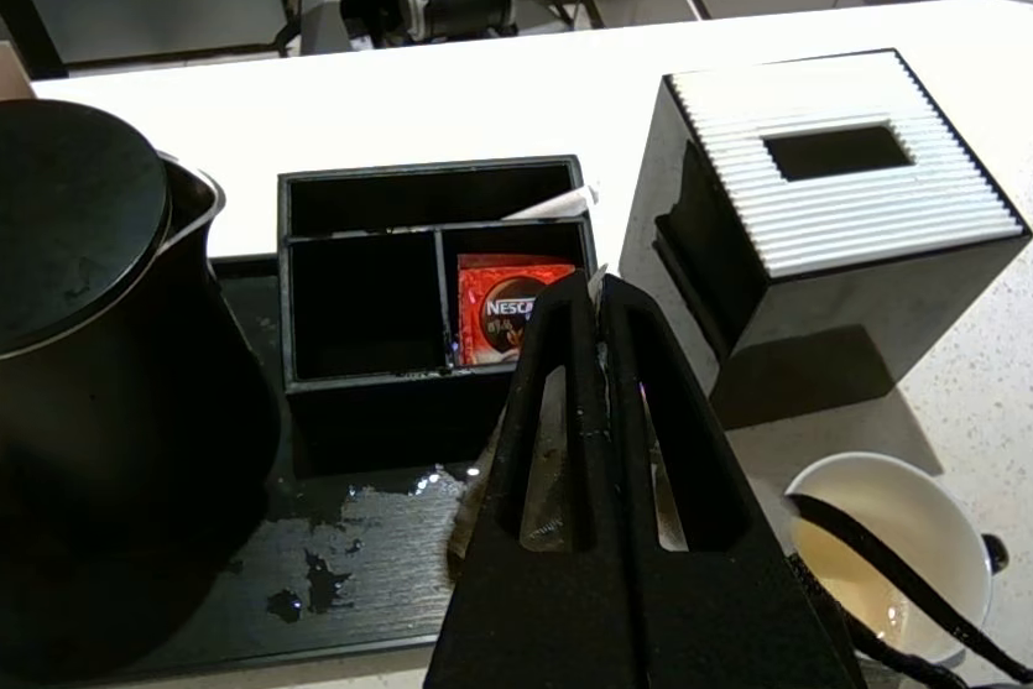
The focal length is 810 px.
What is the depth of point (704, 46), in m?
0.646
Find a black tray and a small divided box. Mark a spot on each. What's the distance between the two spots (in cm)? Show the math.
Black tray: pixel (26, 620), depth ≈ 37.6 cm
Small divided box: pixel (829, 226), depth ≈ 34.7 cm
Gap across the image ≈ 40.9 cm
Depth gap = 37.6 − 34.7 = 2.9 cm
Total distance = √(gap across the image² + depth gap²) = √(40.9² + 2.9²) = 41.0 cm
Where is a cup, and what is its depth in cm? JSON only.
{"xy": [867, 484], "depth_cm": 36.1}
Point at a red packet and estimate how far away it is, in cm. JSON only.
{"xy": [500, 288], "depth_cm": 43.8}
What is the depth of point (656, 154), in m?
0.424
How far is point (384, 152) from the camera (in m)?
0.556
